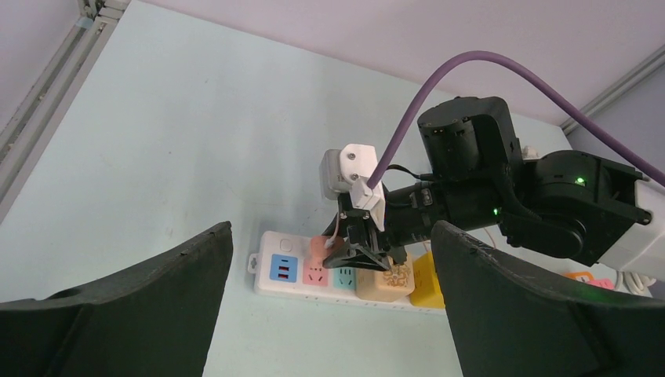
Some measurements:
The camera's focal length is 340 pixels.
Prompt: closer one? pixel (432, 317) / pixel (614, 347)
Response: pixel (614, 347)

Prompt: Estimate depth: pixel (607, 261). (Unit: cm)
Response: 26.2

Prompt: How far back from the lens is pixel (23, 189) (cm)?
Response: 40.0

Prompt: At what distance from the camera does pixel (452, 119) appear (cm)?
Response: 26.7

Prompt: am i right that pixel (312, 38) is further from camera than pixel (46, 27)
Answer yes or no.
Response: yes

